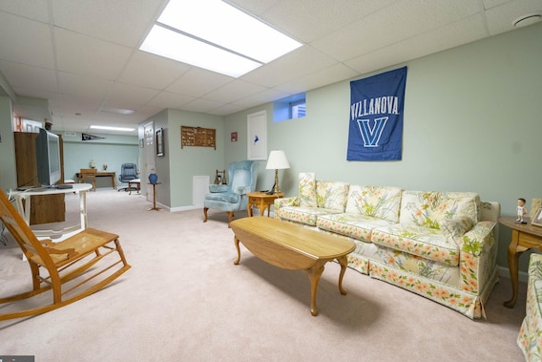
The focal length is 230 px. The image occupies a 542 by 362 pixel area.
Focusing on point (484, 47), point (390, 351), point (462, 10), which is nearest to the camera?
point (390, 351)

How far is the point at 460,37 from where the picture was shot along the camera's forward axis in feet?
6.54

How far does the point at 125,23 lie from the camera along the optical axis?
1822 millimetres

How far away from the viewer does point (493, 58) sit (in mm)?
1978

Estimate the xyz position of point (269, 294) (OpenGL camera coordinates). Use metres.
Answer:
(-0.01, -0.88, -1.81)

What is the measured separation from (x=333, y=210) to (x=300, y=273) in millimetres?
1042

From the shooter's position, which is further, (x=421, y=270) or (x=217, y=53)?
(x=217, y=53)

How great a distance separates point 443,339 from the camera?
4.44ft

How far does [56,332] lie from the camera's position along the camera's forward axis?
1401mm

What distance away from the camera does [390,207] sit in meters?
2.44

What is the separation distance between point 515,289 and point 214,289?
2189mm

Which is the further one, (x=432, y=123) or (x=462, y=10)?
(x=432, y=123)

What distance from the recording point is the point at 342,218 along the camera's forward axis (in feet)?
8.03

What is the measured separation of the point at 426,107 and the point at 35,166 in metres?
5.37

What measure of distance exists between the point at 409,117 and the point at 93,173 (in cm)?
1002

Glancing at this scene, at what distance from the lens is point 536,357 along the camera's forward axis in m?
0.97

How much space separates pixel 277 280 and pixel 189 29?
7.70 feet

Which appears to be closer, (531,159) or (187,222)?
(531,159)

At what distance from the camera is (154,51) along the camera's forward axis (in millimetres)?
2302

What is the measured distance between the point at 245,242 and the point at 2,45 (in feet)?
9.63

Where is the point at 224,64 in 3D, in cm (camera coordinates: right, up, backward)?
(-56, 142, -270)

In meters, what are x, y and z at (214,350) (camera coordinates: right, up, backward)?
(-0.31, -0.92, -1.28)

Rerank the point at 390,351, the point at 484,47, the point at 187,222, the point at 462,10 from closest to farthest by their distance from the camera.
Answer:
the point at 390,351, the point at 462,10, the point at 484,47, the point at 187,222
